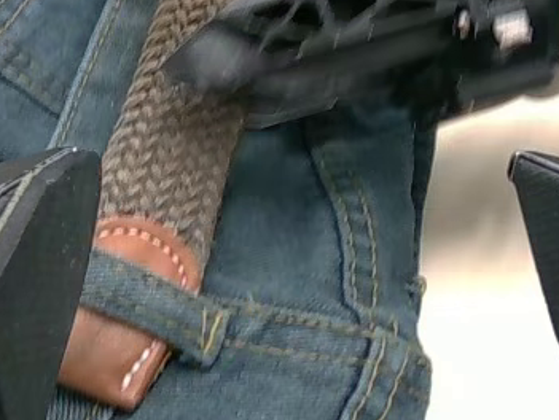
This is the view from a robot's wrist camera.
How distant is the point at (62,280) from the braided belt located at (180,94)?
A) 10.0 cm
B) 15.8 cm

A) 10.0 cm

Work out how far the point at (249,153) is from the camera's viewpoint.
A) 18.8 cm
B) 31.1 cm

A) 18.8 cm

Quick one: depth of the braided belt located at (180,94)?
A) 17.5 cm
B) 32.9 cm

A) 17.5 cm

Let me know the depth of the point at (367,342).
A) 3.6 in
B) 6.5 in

B) 6.5 in

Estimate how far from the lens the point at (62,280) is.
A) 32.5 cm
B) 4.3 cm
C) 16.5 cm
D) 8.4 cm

D) 8.4 cm

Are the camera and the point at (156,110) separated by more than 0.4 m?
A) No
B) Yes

A) No

